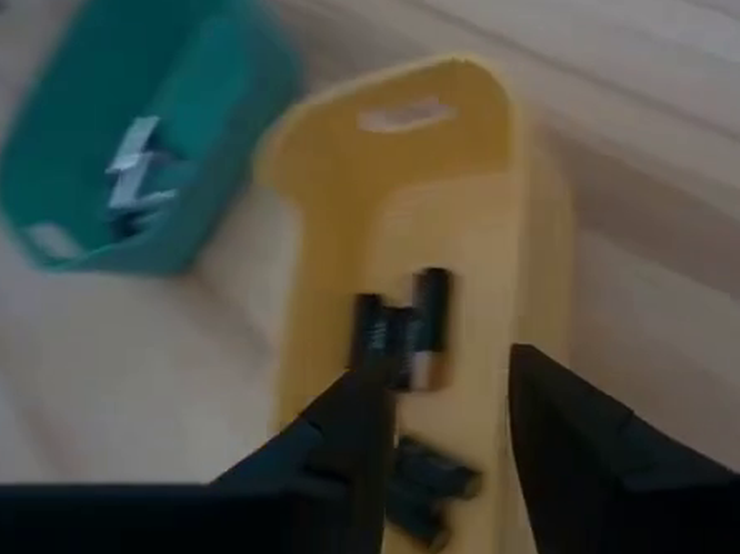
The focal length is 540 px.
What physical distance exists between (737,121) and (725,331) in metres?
0.07

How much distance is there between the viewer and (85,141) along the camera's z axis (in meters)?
0.29

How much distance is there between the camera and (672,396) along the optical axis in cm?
16.2

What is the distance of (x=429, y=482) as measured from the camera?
0.603ft

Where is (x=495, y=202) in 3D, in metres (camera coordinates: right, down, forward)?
(0.048, -0.028, 0.202)

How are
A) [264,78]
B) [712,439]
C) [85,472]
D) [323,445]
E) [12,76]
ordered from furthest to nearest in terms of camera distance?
[12,76], [85,472], [264,78], [712,439], [323,445]

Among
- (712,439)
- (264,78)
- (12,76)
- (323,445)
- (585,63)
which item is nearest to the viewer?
(323,445)

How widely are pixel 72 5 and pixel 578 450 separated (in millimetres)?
440

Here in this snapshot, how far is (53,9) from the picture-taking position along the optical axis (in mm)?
389

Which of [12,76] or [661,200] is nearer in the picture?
[661,200]

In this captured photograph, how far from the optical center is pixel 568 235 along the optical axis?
182 mm

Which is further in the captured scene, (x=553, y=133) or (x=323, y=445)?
(x=553, y=133)

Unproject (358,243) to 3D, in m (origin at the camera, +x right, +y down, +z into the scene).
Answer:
(-0.004, -0.014, 0.221)

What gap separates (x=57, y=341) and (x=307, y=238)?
19.5cm

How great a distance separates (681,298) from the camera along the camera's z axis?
16.6 cm

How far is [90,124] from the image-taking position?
0.960 feet

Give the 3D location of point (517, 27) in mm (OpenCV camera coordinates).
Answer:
(59, -100, 212)

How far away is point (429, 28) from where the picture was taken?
232 mm

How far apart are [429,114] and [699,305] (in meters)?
0.11

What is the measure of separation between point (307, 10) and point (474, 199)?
0.14 metres

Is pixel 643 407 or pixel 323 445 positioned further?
pixel 643 407

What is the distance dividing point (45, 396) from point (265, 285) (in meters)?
0.16

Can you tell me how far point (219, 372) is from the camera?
250mm
